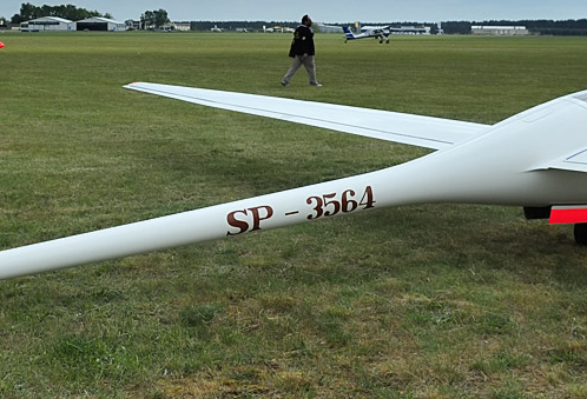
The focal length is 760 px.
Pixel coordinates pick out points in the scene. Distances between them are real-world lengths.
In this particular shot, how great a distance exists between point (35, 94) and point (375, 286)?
16766 mm

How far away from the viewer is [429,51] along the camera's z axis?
56096 millimetres

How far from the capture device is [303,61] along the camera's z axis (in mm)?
24421

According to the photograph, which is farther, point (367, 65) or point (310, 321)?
point (367, 65)

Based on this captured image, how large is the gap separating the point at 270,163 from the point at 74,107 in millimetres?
7960

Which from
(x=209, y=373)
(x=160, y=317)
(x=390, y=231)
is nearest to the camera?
(x=209, y=373)

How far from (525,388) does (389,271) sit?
2.19 metres

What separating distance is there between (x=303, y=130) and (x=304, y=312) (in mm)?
9262

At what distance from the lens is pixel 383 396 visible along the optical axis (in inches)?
182

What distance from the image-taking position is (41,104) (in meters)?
18.6

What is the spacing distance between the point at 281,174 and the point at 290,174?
140 mm

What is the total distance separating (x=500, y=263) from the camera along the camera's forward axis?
723 centimetres

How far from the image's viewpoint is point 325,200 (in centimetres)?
592

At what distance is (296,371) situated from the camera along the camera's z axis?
492 cm

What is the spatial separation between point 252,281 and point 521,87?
2073cm

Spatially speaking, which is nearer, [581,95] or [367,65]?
[581,95]

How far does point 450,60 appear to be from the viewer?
42.4 metres

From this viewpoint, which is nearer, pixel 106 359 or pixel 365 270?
pixel 106 359

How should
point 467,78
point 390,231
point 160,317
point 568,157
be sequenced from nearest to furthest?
point 160,317 → point 568,157 → point 390,231 → point 467,78

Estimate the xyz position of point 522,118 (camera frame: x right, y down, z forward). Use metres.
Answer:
(2.11, -0.76, 7.15)

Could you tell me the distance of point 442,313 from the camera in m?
5.94

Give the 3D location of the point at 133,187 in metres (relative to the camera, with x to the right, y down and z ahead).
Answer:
(-2.09, -0.16, 9.89)

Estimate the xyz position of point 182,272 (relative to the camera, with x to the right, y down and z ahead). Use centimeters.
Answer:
(-97, 62, 670)
